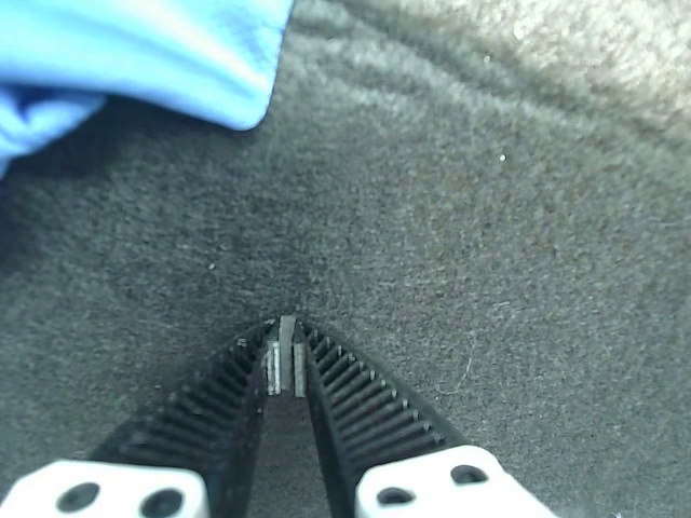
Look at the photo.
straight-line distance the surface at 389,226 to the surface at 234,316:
2.0 inches
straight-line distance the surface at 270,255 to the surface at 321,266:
0.6 inches
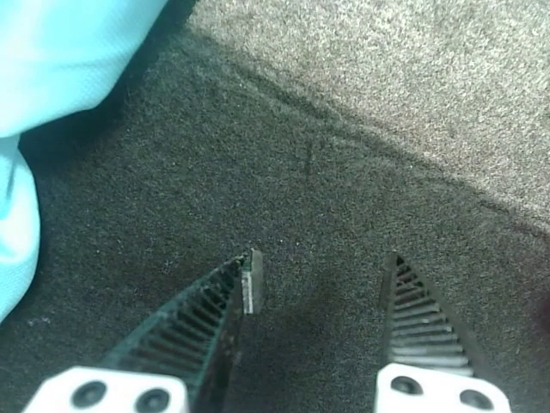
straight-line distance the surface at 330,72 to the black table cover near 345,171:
1.5 inches
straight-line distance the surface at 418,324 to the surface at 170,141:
4.3 inches
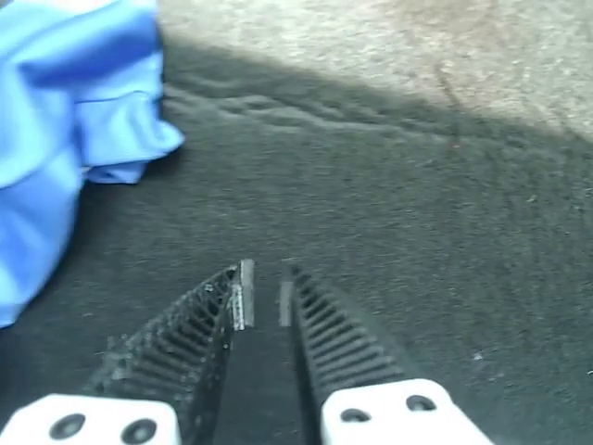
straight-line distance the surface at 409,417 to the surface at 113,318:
8.0 inches
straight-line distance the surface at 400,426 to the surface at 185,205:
6.9 inches
